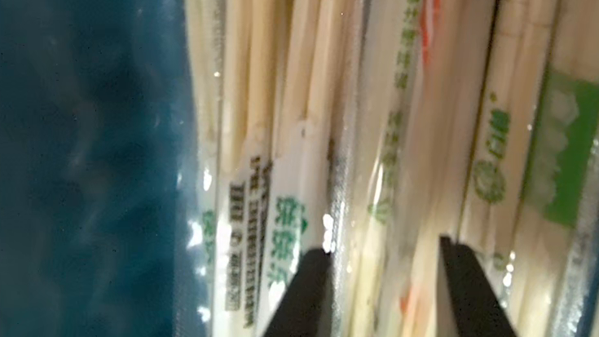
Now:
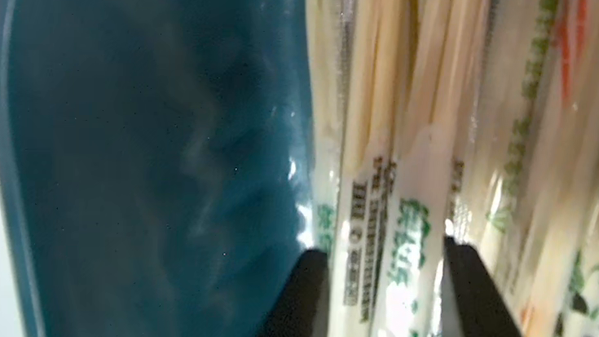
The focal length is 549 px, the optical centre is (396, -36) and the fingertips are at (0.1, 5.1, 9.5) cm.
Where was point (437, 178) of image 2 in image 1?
[313, 173]
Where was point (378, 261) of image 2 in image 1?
[259, 263]
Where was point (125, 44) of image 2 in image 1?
out of view
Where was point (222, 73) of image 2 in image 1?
[104, 79]
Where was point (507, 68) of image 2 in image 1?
[380, 61]
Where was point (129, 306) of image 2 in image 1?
[7, 326]
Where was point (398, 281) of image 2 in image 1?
[278, 281]
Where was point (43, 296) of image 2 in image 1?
out of view
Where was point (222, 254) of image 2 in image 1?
[108, 266]
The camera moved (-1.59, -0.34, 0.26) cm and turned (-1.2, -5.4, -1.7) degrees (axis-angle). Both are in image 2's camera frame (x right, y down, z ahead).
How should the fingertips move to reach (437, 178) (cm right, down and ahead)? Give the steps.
Match in image 1: (313, 173)
Lens distortion: small
With the camera's turn undone = (313, 173) rotated by (1.2, 5.4, 1.7) degrees = (360, 156)
Shift in x = 360 − 437 = -77 px
Pixels from centre = 360 − 396 = -36 px
Depth = (focal length × move right − pixels from centre × move ahead) / shift = (549 × (-1.59) − (-36) × 0.26) / (-77) = (-872.91 − (-9.36)) / (-77) = -863.55 / (-77) = 11.2 cm
Right of the camera ≈ 0.8 cm
Down from the camera ≈ 4.1 cm
From the fingertips = (right, down, depth) − fingertips = (0.8, 4.1, 11.2) − (0.1, 5.1, 9.5) = (0.7, -1.0, 1.7) cm
Between the fingers? no
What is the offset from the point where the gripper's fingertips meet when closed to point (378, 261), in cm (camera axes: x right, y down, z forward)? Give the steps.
Match in image 1: (259, 263)
Lens distortion: small
With the camera's turn undone = (259, 263) rotated by (1.2, 5.4, 1.7) degrees = (306, 239)
Shift in x = 306 − 378 = -72 px
Pixels from centre = 306 − 396 = -90 px
Depth = (focal length × move right − pixels from centre × move ahead) / shift = (549 × (-1.59) − (-90) × 0.26) / (-72) = (-872.91 − (-23.4)) / (-72) = -849.51 / (-72) = 11.8 cm
Right of the camera ≈ -0.4 cm
Down from the camera ≈ 6.0 cm
From the fingertips = (right, down, depth) − fingertips = (-0.4, 6.0, 11.8) − (0.1, 5.1, 9.5) = (-0.5, 0.9, 2.3) cm
Between the fingers? no
